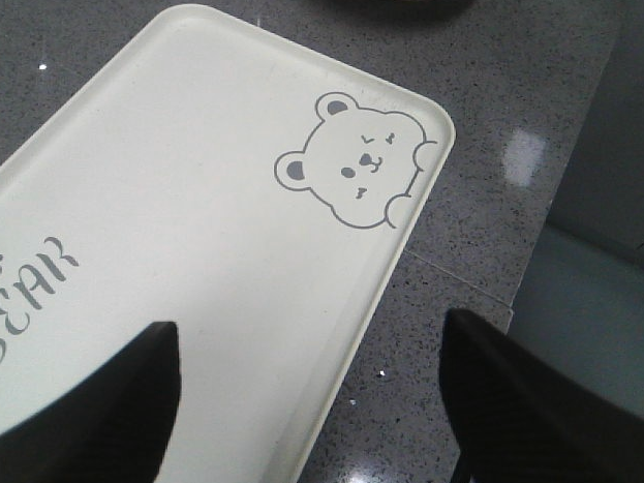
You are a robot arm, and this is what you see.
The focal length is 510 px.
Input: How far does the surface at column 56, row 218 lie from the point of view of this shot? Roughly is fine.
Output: About 34 centimetres.
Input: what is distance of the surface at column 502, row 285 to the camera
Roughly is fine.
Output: About 35 centimetres.
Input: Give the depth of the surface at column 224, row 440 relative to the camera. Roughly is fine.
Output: About 29 centimetres.
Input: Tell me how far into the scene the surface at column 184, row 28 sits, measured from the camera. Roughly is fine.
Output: About 43 centimetres.
